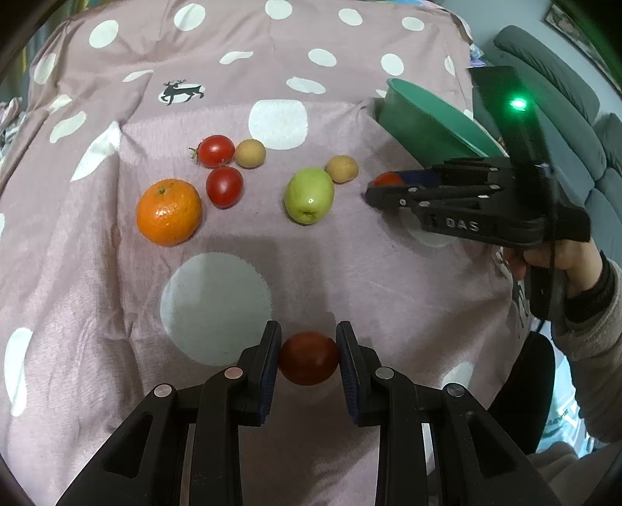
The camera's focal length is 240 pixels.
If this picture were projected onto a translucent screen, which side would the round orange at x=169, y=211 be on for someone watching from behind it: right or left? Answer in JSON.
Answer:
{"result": "right"}
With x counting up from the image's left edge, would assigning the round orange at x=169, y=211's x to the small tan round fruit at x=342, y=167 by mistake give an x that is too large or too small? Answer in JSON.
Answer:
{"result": "too small"}
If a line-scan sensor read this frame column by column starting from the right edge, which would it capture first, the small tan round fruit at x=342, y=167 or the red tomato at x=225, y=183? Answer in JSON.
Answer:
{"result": "the small tan round fruit"}
